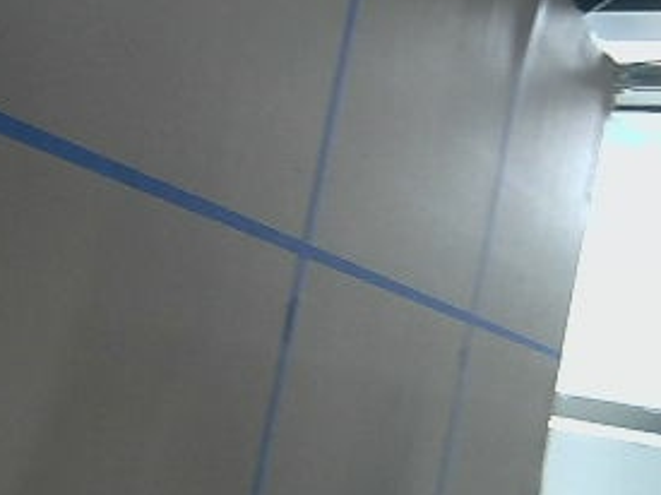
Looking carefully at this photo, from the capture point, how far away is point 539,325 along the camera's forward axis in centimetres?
135.0

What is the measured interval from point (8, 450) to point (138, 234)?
14.7 cm

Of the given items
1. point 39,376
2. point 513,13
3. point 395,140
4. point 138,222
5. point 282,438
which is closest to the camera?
point 39,376

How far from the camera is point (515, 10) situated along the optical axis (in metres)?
1.154

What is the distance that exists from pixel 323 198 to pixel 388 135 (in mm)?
115

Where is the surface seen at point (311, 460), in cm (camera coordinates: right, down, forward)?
(-1.5, 16.5, 86.1)

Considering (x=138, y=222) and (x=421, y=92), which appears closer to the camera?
(x=138, y=222)

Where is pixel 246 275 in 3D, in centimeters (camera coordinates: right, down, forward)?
(-5.6, 1.8, 74.4)

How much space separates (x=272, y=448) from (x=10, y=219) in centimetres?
33.3

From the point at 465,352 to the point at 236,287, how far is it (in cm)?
45.6

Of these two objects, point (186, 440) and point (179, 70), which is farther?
point (186, 440)

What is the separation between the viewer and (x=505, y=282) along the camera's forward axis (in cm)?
122.8

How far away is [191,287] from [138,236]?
69 millimetres

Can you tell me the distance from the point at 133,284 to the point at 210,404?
4.96 inches

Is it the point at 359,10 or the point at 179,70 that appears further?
the point at 359,10

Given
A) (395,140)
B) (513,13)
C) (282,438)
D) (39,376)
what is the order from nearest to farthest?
1. (39,376)
2. (282,438)
3. (395,140)
4. (513,13)

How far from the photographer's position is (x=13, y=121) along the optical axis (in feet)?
1.737

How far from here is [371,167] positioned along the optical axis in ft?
2.949

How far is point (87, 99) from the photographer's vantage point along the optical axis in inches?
22.74

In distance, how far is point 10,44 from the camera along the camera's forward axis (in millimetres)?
522

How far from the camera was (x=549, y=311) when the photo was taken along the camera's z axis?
4.536 feet

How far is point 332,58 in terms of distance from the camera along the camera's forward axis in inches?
32.26

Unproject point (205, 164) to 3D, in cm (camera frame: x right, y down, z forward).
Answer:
(-7.7, -5.1, 68.5)
